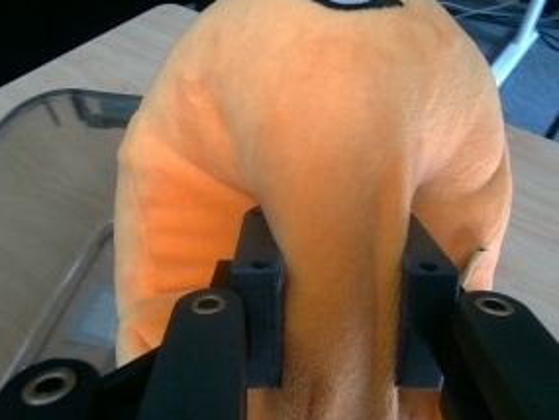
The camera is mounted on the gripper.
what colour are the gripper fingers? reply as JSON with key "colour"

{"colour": "black"}

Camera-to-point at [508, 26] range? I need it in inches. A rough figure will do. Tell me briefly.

The depth is 71 in.

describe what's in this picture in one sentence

A gripper with two dark fingers is squeezing a soft orange plush above a light wood-look table, with a clear container partly visible on the left.

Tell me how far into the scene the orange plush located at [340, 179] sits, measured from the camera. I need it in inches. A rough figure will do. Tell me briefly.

3 in.

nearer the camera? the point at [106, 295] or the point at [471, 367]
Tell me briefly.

Should be the point at [471, 367].

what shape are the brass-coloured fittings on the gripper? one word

round

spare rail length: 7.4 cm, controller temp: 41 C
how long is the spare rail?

The spare rail is 7.4 cm long.

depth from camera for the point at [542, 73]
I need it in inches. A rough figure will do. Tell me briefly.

63 in, roughly.

